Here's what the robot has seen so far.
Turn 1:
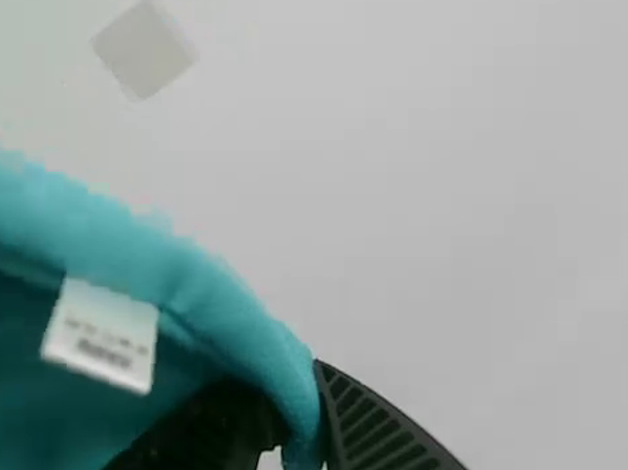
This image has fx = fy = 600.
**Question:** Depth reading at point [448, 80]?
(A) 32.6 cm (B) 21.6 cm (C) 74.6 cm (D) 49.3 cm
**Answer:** D

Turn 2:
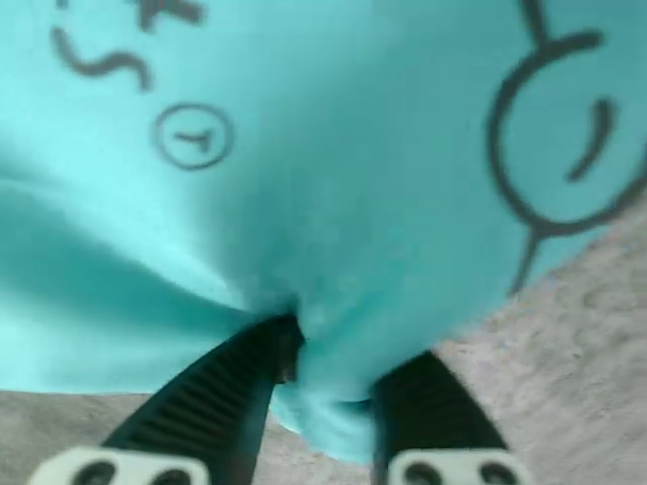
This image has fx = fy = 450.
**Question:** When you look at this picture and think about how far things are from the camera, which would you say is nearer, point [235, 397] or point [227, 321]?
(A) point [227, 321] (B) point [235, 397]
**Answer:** B

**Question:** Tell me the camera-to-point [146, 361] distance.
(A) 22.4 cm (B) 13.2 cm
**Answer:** B

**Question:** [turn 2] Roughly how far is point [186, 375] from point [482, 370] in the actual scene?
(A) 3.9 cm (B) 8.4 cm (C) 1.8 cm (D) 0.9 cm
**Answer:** B

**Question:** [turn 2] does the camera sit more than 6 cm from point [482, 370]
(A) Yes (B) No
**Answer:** A

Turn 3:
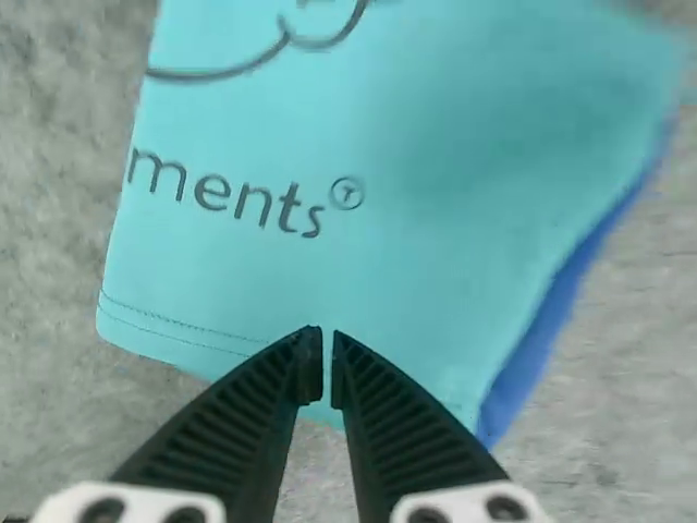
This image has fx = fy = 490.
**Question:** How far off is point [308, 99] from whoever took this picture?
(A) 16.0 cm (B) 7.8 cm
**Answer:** A

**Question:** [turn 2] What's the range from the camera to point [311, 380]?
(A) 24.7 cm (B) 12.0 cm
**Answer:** B

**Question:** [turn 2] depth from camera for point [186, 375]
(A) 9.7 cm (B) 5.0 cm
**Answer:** A

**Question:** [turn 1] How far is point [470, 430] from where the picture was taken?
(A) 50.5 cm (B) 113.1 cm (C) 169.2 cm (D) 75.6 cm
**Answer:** A

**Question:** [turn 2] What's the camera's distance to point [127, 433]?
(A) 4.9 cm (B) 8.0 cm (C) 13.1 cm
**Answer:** B

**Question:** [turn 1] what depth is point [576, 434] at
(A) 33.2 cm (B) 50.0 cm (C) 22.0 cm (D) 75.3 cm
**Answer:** B

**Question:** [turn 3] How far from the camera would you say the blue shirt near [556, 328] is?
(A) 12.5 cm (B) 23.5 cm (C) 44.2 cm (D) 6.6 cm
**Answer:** B

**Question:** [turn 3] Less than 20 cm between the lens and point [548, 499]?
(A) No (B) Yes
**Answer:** A

